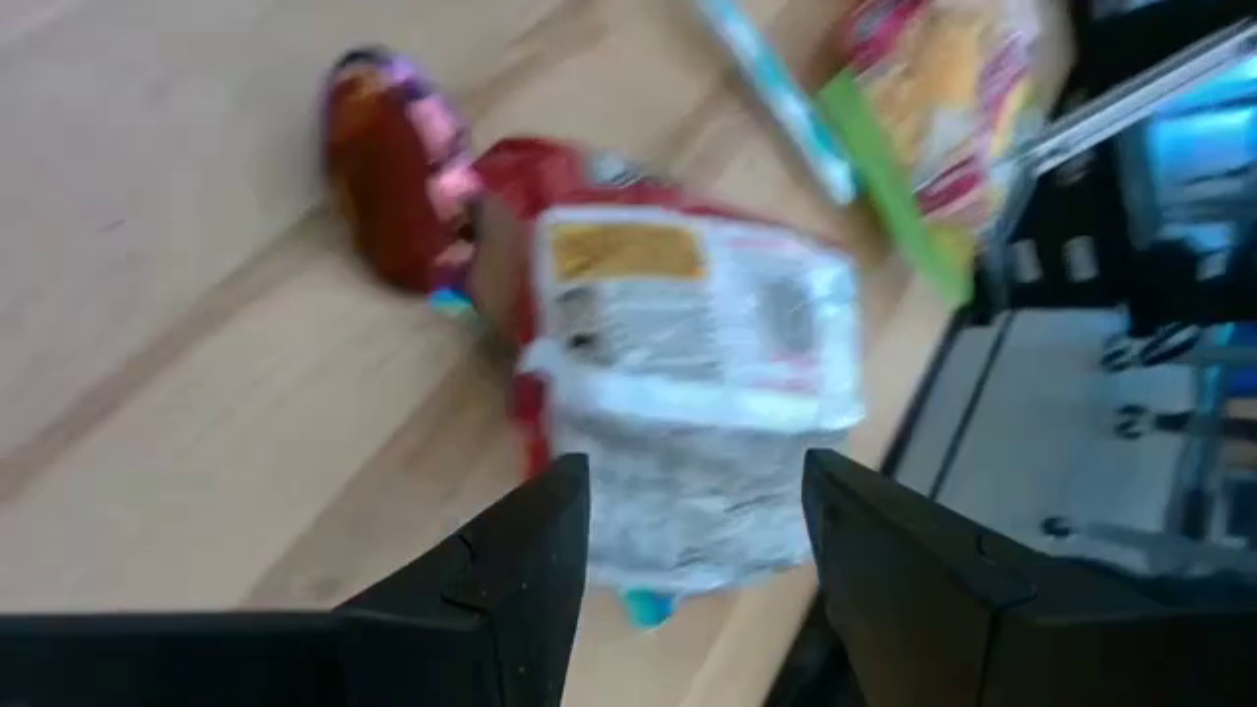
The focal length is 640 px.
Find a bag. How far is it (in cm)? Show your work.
Pixel: (686, 354)
Edges: (647, 587), (676, 185)
Size in pixels = sqrt((676 - 647)^2 + (587 - 185)^2) = 403 px
True size: about 9.4 cm
Depth = focal length * true size / size in pixels = 640 * 9.4 / 403 = 14.9 cm
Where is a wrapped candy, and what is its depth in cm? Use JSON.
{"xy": [393, 167], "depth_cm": 12.4}
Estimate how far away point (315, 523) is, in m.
0.135
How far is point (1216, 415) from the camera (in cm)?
336.5
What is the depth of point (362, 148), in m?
0.121
